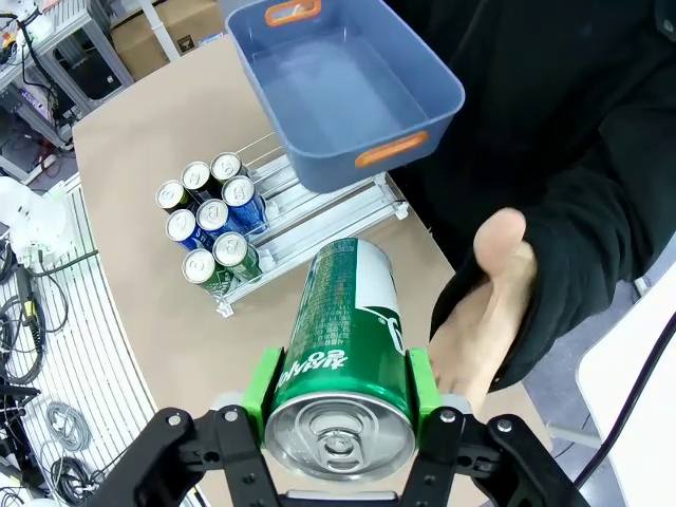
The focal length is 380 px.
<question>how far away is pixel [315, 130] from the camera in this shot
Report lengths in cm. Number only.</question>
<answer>44.5</answer>
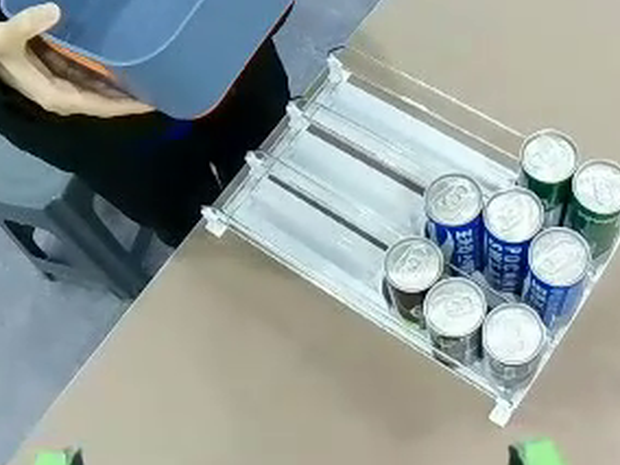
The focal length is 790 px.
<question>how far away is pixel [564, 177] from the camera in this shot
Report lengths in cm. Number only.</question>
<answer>64.7</answer>
